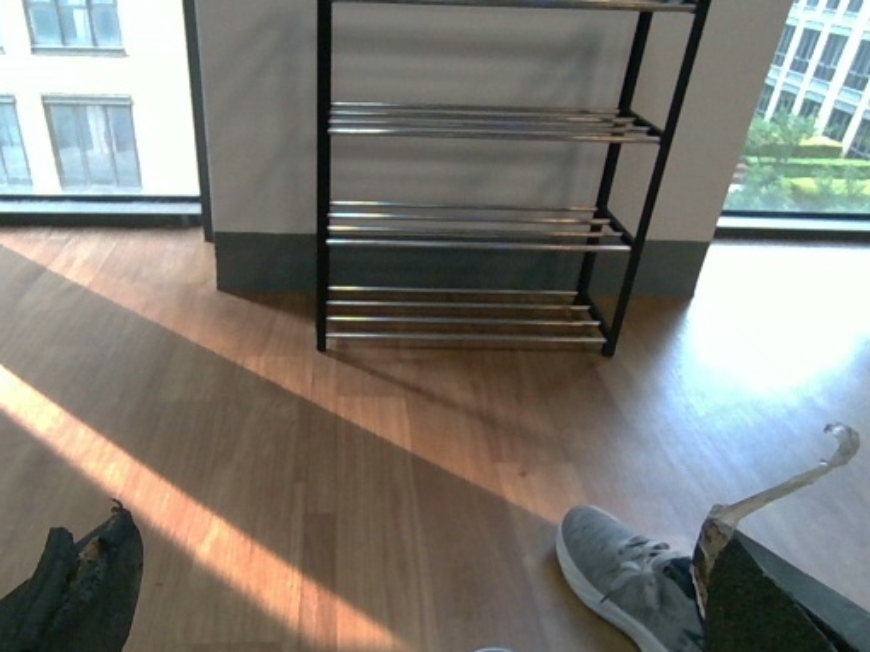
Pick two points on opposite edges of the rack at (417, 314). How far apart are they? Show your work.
Physical span ≈ 53.9 cm
Edges: (318, 162), (666, 164)
Span in pixels = √((666 − 318)² + (164 − 162)²) = 348 px
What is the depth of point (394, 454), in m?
0.881
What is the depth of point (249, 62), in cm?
109.3
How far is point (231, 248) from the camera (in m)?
1.265
